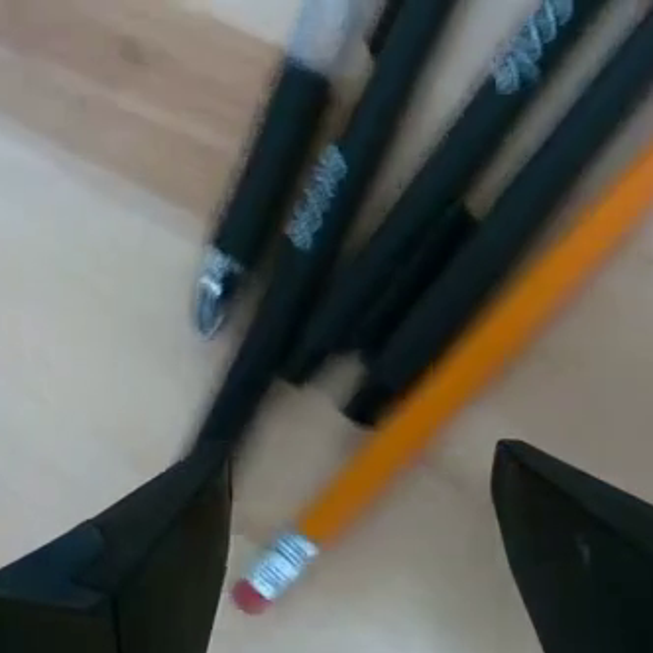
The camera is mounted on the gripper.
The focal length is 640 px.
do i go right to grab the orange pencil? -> yep
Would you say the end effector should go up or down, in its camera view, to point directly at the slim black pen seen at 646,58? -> up
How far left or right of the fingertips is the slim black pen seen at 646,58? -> 4.4 centimetres right
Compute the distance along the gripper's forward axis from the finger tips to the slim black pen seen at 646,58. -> about 1.7 centimetres
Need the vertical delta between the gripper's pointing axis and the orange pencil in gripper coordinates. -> 2.9 centimetres up
